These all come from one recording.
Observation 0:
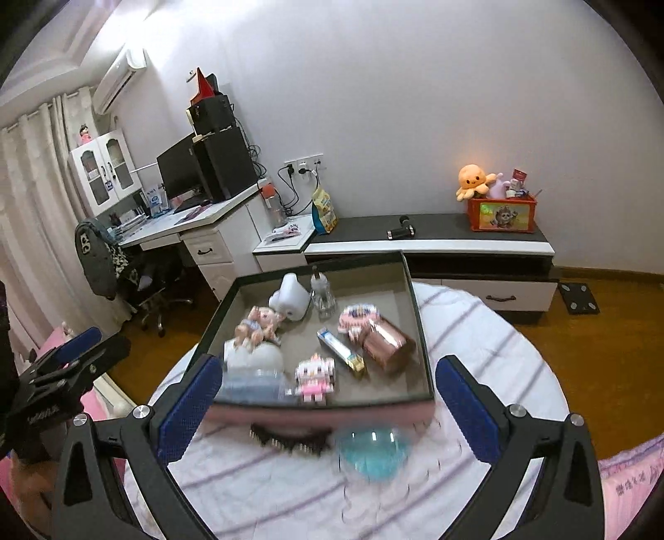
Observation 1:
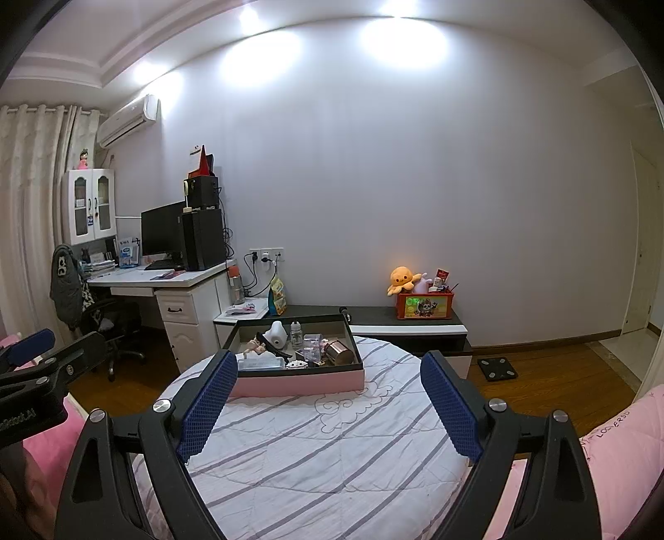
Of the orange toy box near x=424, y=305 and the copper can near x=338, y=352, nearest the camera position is the copper can.
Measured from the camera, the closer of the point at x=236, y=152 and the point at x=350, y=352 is the point at x=350, y=352.
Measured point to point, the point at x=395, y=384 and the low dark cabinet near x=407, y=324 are 985 millimeters apart.
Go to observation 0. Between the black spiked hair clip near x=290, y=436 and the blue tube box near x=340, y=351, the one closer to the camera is the black spiked hair clip.
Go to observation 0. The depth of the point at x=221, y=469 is 210 millimeters.
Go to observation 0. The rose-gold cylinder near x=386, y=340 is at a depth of 254 millimeters.
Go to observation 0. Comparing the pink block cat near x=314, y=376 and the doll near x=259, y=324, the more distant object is the doll.
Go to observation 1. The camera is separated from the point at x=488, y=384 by 1295 millimeters.
